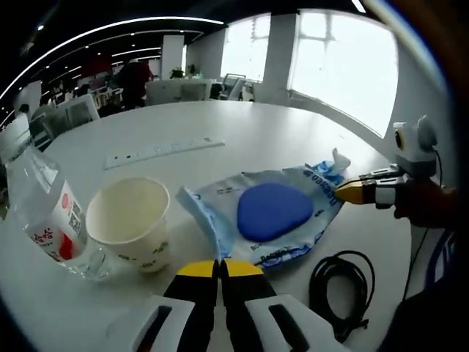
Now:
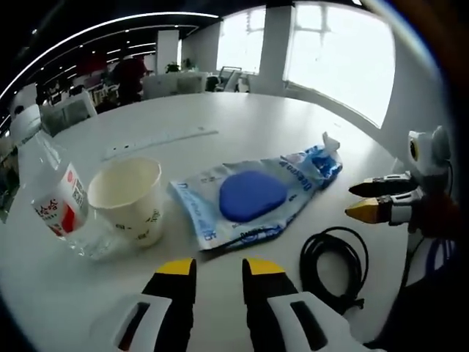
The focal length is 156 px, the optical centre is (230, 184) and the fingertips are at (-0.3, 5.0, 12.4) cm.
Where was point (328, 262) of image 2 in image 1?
[338, 286]
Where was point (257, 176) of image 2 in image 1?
[279, 188]
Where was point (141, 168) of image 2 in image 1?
[144, 192]
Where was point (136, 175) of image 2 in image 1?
[140, 200]
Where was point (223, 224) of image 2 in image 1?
[240, 246]
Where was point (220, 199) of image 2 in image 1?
[238, 214]
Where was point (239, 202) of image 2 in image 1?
[259, 219]
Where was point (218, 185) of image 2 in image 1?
[237, 198]
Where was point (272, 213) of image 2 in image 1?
[298, 231]
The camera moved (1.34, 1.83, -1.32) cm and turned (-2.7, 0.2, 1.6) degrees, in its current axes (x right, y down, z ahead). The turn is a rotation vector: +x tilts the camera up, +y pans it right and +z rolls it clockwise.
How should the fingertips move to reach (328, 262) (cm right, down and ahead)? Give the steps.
Same point in image 1: (338, 286)
Lens distortion: too large to triangulate
Depth ~ 14.2 cm
Right of the camera ~ 11.9 cm
Down from the camera ~ 9.3 cm
Offset = (right, down, depth) - fingertips = (11.9, 9.3, 14.2) - (-0.3, 5.0, 12.4) = (12.2, 4.3, 1.8) cm
Between the fingers? no
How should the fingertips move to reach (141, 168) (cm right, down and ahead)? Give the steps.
Same point in image 1: (144, 192)
Lens distortion: too large to triangulate
Depth ~ 14.3 cm
Right of the camera ~ -9.3 cm
Down from the camera ~ -1.7 cm
Offset = (right, down, depth) - fingertips = (-9.3, -1.7, 14.3) - (-0.3, 5.0, 12.4) = (-9.0, -6.7, 1.9) cm
Between the fingers? no
